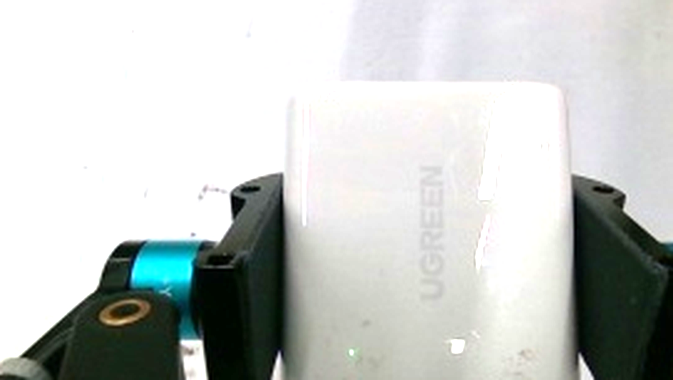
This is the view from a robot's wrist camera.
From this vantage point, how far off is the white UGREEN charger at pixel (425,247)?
8.5 cm
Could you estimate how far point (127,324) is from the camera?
6.9 cm
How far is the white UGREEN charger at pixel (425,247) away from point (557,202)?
2.3 cm
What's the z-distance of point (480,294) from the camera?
8.5 cm
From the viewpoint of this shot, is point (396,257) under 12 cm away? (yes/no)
yes
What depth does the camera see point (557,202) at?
8.6 cm
